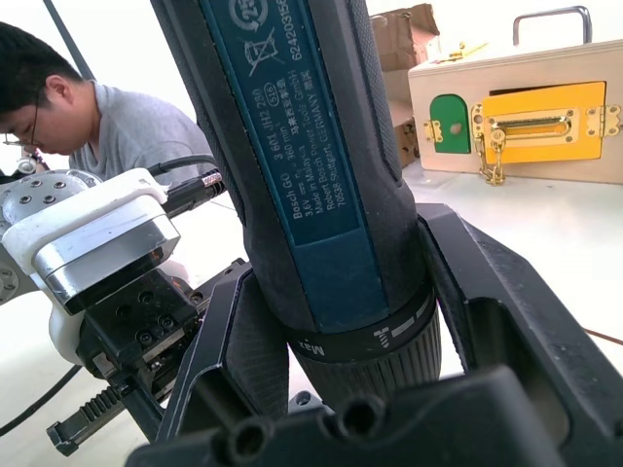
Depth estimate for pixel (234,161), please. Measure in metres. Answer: 0.064 metres
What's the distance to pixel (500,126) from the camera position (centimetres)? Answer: 38.7 centimetres
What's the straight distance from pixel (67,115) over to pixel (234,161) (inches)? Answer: 36.4 inches
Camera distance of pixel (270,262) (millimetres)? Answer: 71 millimetres
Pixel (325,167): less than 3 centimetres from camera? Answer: nope
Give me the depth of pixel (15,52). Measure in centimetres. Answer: 74.8 centimetres
